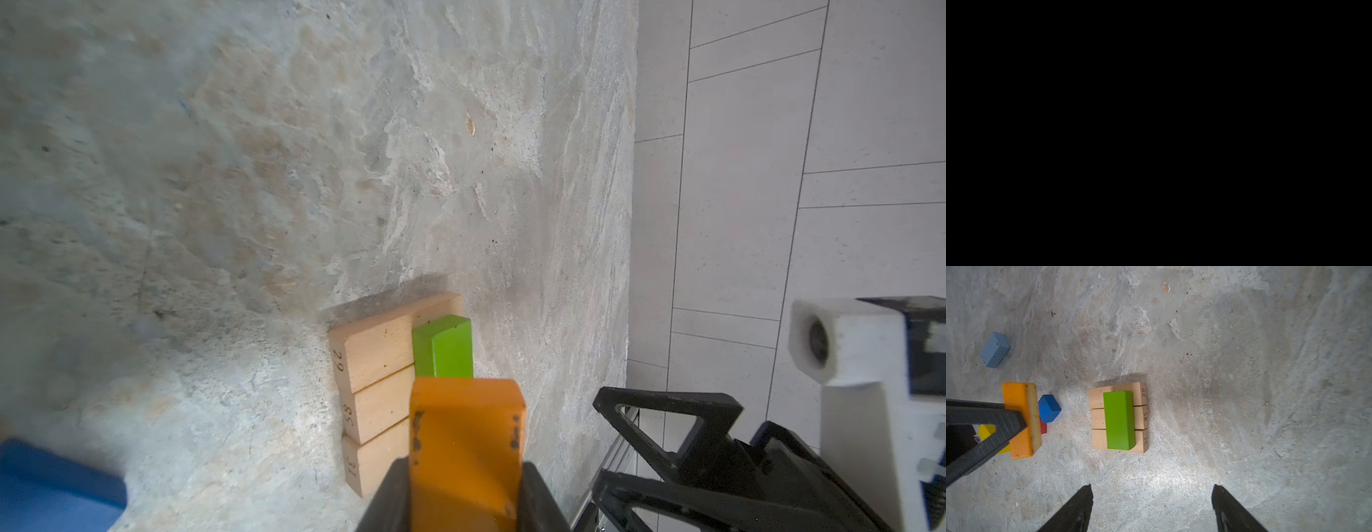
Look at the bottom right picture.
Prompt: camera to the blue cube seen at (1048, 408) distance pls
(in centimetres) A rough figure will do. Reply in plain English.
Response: Measured from the camera, the blue cube seen at (1048, 408) is 22 centimetres away.

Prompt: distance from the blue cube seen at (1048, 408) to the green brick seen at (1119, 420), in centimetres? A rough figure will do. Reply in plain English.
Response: The Euclidean distance from the blue cube seen at (1048, 408) to the green brick seen at (1119, 420) measures 13 centimetres.

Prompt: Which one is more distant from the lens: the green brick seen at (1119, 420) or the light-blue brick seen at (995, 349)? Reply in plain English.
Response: As for the green brick seen at (1119, 420) and the light-blue brick seen at (995, 349), the farther away is the light-blue brick.

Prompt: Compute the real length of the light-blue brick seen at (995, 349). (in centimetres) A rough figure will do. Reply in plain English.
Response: The physical length of the light-blue brick seen at (995, 349) comes to roughly 7 centimetres.

